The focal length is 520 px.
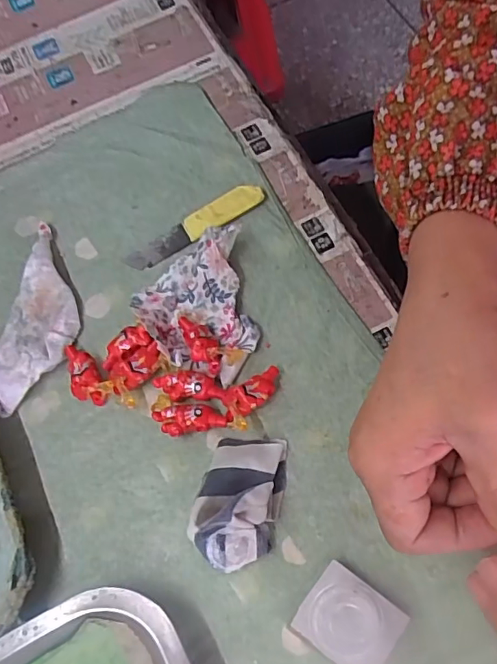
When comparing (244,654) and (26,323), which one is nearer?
(244,654)

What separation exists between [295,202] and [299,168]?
0.029 metres

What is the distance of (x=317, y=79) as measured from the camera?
4.809ft

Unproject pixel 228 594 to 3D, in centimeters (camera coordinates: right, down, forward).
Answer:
(-1.0, 14.6, 27.3)

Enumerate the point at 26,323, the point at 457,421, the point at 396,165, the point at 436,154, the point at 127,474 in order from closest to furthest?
the point at 457,421 < the point at 436,154 < the point at 396,165 < the point at 127,474 < the point at 26,323

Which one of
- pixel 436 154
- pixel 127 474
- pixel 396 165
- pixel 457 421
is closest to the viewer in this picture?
pixel 457 421

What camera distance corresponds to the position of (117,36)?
1.578 feet

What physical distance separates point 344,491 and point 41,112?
373 millimetres

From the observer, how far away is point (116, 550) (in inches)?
11.56

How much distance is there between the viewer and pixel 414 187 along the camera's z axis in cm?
25.6

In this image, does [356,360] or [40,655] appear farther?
[356,360]

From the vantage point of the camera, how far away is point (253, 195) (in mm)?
385

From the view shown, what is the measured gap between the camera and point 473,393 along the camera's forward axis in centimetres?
18.6

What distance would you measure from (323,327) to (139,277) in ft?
0.426

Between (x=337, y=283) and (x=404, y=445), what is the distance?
0.169 m

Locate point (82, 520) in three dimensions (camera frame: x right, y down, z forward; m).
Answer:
(-0.095, 0.112, 0.305)

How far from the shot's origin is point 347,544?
27.4 centimetres

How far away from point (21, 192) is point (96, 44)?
0.149 m

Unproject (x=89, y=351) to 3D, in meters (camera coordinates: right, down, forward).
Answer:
(-0.100, 0.016, 0.352)

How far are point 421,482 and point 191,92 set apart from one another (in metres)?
0.353

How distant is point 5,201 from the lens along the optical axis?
41.6 centimetres

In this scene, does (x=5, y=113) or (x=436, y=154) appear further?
(x=5, y=113)

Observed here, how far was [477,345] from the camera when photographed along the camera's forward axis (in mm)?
193
